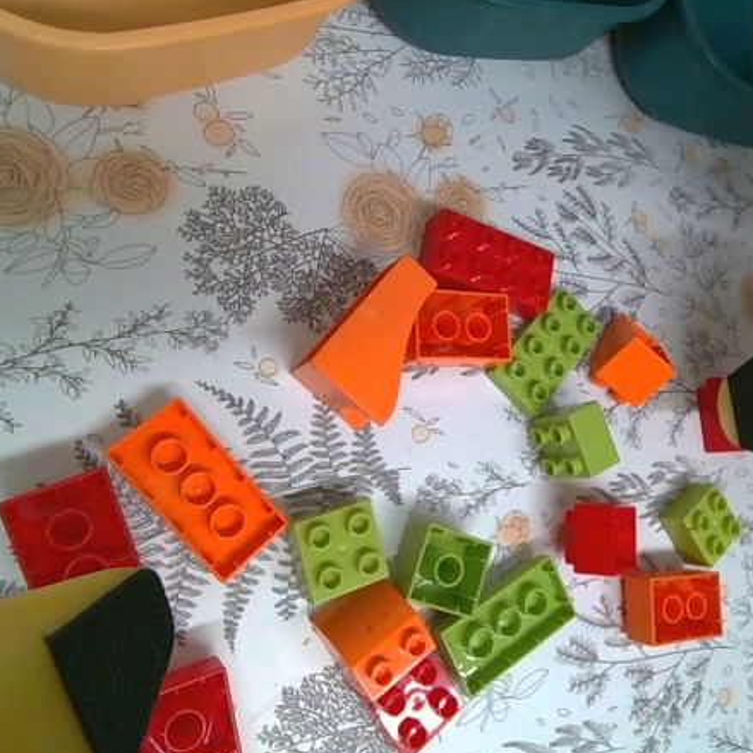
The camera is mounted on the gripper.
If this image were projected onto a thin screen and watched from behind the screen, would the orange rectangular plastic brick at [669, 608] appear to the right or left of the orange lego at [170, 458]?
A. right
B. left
B
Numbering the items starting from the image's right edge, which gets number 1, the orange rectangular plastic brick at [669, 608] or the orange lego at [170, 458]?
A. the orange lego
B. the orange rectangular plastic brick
B
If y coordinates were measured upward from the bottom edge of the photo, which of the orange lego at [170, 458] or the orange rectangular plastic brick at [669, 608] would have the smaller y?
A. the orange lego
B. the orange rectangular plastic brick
B
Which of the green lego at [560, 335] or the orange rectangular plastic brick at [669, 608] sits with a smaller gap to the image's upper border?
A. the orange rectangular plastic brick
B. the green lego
B
